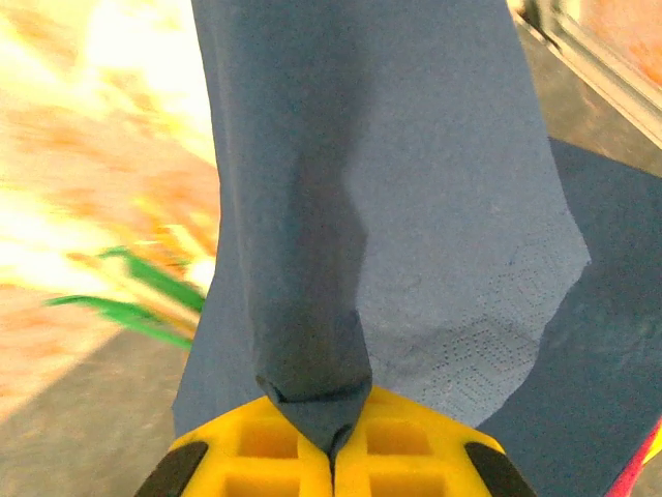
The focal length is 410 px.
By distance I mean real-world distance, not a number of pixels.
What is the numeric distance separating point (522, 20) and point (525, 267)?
0.355m

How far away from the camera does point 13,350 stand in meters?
0.564

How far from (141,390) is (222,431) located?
0.527 m

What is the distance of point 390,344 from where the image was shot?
0.449 feet

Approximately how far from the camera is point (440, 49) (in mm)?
131

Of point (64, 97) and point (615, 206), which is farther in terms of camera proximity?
point (64, 97)

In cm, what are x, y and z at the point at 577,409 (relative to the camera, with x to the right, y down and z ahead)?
(14.1, 9.6, 23.3)

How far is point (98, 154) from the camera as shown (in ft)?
1.225

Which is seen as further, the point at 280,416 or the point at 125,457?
the point at 125,457

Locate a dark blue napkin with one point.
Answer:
[393,207]

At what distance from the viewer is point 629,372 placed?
227 mm

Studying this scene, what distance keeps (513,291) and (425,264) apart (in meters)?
0.044

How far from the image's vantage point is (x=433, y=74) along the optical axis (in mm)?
132

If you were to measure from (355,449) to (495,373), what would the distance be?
110mm

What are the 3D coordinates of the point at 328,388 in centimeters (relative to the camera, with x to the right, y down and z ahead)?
(-0.1, 2.9, 8.1)

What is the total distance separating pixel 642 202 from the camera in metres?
0.244

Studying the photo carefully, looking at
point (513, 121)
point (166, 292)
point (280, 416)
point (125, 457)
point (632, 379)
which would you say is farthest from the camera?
point (125, 457)

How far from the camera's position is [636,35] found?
340mm
